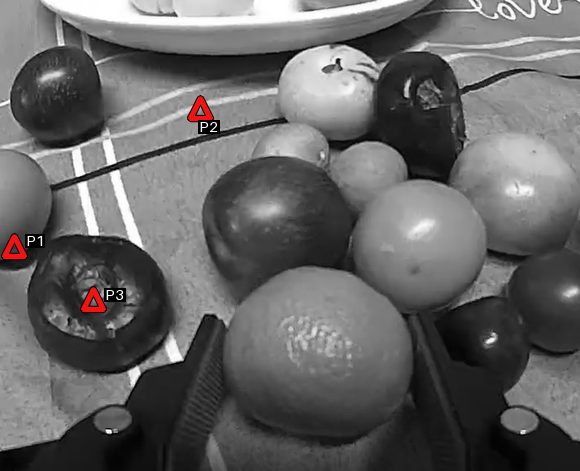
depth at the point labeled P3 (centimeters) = 13.0
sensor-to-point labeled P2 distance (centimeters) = 19.9
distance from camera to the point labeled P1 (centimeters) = 14.6
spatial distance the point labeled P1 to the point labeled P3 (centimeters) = 4.2
